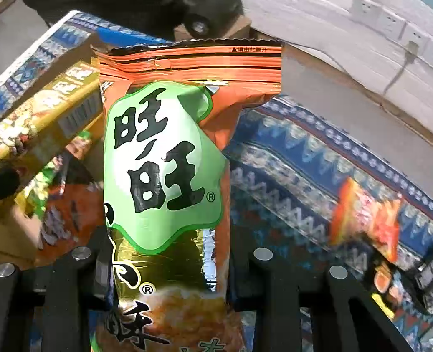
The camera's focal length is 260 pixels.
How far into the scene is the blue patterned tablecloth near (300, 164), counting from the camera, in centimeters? The blue patterned tablecloth near (300, 164) sits about 29.4 centimeters away.
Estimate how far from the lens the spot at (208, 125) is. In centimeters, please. That's 8.7 centimeters.
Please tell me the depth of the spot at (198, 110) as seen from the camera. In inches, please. It's roughly 3.3 inches from the lens.
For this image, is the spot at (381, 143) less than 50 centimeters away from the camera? no
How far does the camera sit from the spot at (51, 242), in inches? Maybe 7.8 inches.
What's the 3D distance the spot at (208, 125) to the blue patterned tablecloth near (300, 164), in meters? Around 0.231 meters, point to point.
